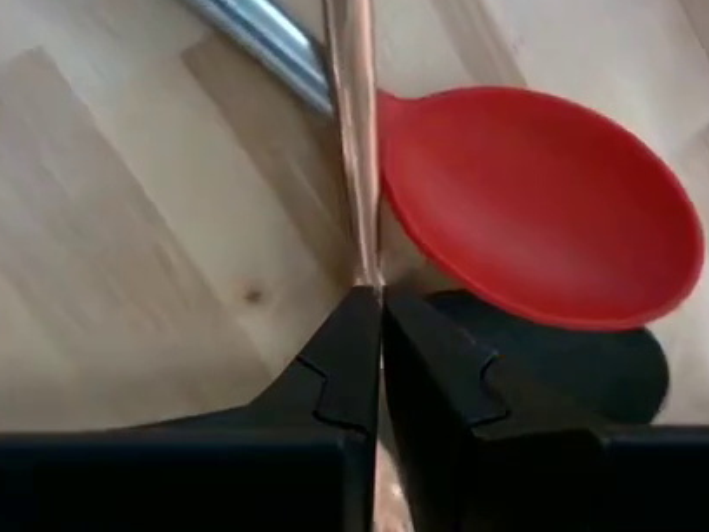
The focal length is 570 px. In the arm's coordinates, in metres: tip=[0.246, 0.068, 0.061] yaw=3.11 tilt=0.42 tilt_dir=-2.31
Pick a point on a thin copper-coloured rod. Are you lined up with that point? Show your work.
Thin copper-coloured rod: pixel (362, 258)
Spot straight below the gripper: (304, 266)
Gap right in the image: about 0.018 m
Gap up in the image: about 0.003 m
Image right, in the arm's axes = (cos(yaw), sin(yaw)) = (cos(3.11), sin(3.11)) = (-1.000, 0.032)
Image up, in the arm's axes = (-sin(yaw), cos(yaw)) = (-0.032, -1.000)
Move = gap right * image right + gap up * image up = 0.018 * (-1.000, 0.032) + 0.003 * (-0.032, -1.000) = (-0.018, -0.002) m
New position = tip + move = (0.246, 0.068) + (-0.018, -0.002) = (0.228, 0.066) m
Distance to move = sqrt((-0.018)^2 + (-0.002)^2) = 0.018 m
Lined up (within 0.02 m)? 0.018 < 0.02, so yes
